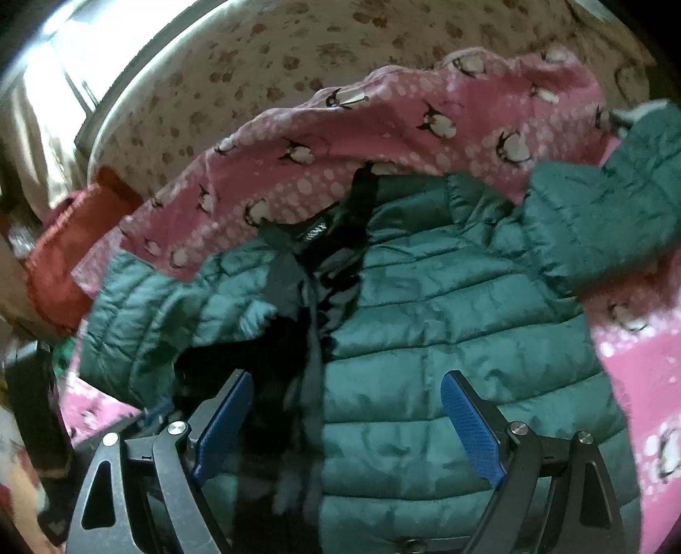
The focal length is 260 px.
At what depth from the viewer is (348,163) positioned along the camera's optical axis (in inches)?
12.14

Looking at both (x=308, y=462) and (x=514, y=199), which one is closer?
(x=308, y=462)

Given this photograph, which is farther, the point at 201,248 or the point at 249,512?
the point at 201,248

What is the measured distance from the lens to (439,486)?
10.9 centimetres

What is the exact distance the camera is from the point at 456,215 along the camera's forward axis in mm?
256

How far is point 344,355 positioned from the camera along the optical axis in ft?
0.625

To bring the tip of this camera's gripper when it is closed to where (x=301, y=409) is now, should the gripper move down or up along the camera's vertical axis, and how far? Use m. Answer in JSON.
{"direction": "down", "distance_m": 0.037}

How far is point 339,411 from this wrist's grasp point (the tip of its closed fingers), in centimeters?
4.5

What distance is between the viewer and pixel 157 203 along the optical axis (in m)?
0.377

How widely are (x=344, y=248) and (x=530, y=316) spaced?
208 mm

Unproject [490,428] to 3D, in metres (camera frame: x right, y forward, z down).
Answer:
(0.048, 0.069, 0.041)

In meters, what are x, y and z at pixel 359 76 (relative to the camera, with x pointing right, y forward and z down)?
(0.023, 0.262, -0.308)

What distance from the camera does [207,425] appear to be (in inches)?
2.84

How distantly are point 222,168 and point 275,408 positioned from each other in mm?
351

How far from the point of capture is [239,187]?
1.156 ft

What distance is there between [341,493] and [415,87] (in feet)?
1.328

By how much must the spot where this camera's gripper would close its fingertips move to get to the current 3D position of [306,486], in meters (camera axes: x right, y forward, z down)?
(-0.024, 0.004, 0.078)

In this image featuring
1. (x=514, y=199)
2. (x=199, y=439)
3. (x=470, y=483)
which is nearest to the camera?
(x=199, y=439)

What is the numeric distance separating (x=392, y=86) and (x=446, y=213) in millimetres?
173

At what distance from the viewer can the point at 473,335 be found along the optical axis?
0.540 feet

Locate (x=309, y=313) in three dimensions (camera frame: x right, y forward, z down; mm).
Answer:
(-29, 227, 10)

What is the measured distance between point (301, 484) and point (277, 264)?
243 mm

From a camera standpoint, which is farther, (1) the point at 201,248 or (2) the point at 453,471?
(1) the point at 201,248

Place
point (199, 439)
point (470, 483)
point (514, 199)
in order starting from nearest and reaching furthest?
point (199, 439) → point (470, 483) → point (514, 199)

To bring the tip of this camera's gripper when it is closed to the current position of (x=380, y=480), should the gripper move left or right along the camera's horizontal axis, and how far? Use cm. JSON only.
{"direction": "right", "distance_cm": 2.0}

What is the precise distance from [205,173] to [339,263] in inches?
11.56

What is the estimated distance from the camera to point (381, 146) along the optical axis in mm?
287
